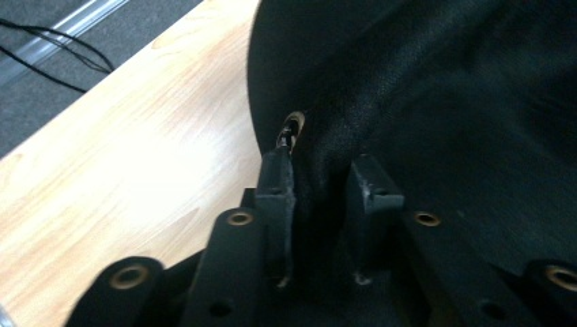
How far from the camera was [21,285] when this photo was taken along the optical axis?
1.079ft

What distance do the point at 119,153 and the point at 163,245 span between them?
0.393 ft

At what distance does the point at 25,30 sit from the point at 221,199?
1119 mm

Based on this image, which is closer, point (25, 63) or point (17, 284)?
point (17, 284)

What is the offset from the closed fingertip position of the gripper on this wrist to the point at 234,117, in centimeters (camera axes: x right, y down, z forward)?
(-7.2, -6.1, 23.1)

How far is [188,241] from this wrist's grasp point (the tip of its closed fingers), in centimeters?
26.6

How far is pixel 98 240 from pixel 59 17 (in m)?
1.01

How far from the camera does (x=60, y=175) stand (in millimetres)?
339

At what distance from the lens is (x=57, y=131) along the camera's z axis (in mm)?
343

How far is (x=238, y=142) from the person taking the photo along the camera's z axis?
34.2 centimetres

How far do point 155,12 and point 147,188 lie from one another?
34.72 inches

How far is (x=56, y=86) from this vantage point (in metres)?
0.95

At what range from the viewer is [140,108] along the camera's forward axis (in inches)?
13.66

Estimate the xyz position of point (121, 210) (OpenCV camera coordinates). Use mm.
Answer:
(-192, 53, 337)

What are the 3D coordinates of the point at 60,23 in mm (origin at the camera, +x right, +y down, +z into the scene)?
(-755, -463, 969)

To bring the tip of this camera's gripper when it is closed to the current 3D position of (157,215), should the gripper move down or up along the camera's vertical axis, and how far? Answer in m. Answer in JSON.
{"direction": "down", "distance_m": 0.052}

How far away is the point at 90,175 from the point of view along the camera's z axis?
340 millimetres

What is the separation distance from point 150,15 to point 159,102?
823mm

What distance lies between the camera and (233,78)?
0.35 m

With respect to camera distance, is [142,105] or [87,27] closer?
[142,105]

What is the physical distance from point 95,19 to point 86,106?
851 millimetres

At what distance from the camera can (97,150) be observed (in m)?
0.34

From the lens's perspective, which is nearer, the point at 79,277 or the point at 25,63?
the point at 79,277

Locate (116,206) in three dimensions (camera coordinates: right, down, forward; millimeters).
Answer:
(-198, 49, 337)
